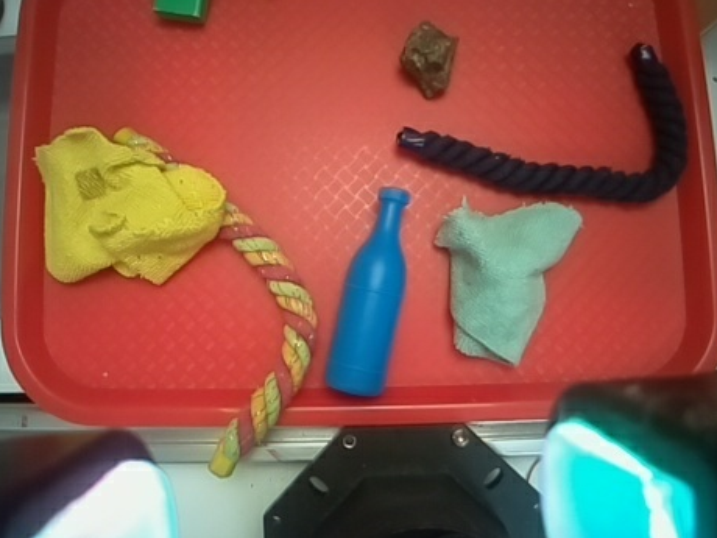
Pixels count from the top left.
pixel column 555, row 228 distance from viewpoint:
288 millimeters
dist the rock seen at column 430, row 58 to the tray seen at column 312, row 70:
72 millimeters
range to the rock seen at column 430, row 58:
302 millimeters
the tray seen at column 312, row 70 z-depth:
317 millimeters
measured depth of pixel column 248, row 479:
295 millimeters
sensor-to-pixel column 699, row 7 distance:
304 millimeters
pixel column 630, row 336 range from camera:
300 millimeters
